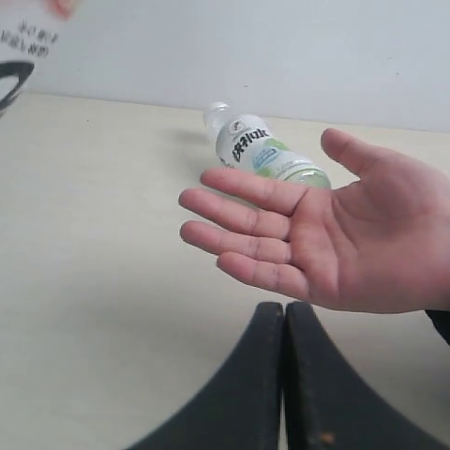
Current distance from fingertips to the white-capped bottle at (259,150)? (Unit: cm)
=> 32.0 cm away.
